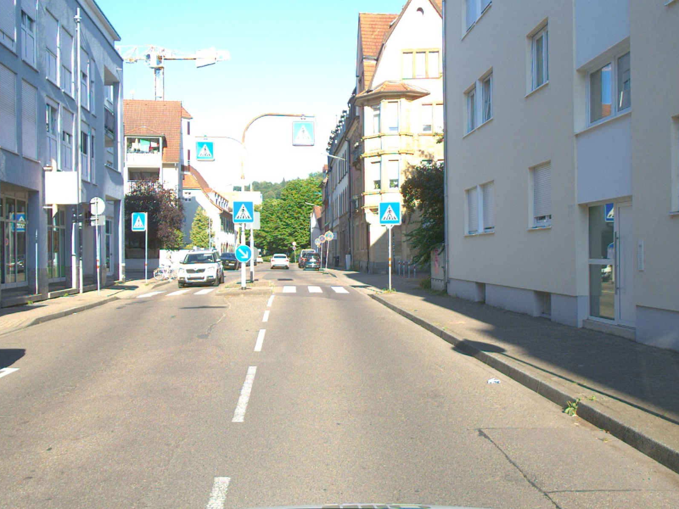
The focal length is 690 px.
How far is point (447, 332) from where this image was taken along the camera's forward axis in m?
12.4

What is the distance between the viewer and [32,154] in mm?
21383

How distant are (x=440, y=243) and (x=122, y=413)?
1844 cm

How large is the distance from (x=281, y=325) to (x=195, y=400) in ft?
24.2

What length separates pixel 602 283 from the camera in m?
12.6

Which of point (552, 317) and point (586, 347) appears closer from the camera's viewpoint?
point (586, 347)

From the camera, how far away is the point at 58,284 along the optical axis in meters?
27.3

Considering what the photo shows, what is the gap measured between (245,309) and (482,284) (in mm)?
6639

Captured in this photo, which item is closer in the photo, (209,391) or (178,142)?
(209,391)

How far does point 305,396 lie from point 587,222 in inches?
300

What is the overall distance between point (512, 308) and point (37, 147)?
15466 mm

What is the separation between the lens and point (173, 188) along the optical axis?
64261 mm

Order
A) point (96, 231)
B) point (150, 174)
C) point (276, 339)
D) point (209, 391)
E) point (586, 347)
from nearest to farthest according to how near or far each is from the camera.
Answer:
point (209, 391) < point (586, 347) < point (276, 339) < point (96, 231) < point (150, 174)

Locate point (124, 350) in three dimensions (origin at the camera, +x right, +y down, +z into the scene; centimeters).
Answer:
(-341, 144, 1085)

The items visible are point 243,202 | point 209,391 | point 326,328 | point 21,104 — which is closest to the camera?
point 209,391

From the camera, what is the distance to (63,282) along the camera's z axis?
28980mm

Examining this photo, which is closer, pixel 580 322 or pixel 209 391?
pixel 209 391

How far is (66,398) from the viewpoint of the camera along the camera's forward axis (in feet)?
23.4

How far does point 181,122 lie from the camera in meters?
69.6

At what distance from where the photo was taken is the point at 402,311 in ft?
57.1

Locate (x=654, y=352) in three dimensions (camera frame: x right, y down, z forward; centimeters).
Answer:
(432, 128, 939)

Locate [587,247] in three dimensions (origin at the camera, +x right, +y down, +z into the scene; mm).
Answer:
(4579, -124, 12635)

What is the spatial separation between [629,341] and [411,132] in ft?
108
